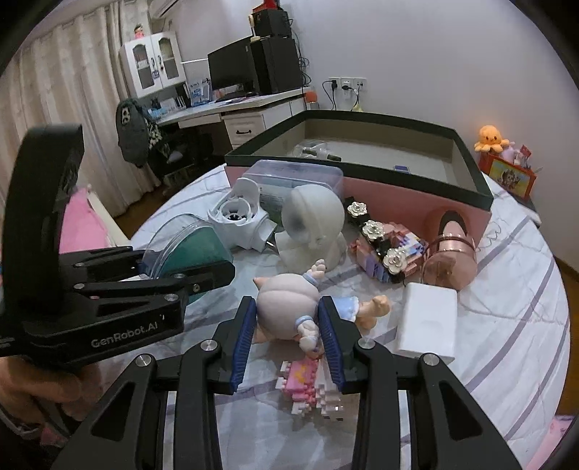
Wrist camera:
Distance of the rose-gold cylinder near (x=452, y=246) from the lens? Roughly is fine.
12 centimeters
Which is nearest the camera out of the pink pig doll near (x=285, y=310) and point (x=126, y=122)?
The pink pig doll near (x=285, y=310)
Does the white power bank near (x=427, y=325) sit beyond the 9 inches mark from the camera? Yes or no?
No
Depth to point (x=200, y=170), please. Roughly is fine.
183 centimeters
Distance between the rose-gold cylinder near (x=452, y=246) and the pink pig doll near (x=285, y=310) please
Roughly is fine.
12 centimeters
